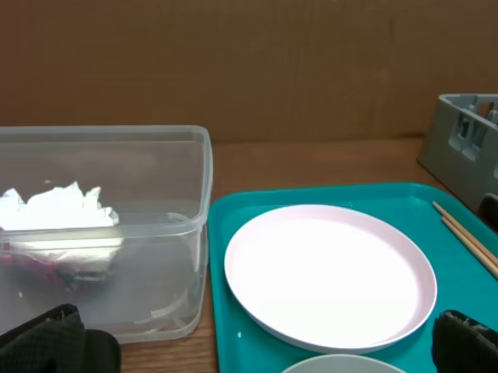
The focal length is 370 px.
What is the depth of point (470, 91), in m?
0.633
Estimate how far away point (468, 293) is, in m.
0.331
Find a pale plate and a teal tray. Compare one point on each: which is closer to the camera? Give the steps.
Pale plate: pixel (332, 281), depth: about 33.4 cm
Teal tray: pixel (255, 354), depth: about 27.2 cm
Compare the depths: 27.2 < 33.4
Answer: teal tray
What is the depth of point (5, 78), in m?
0.518
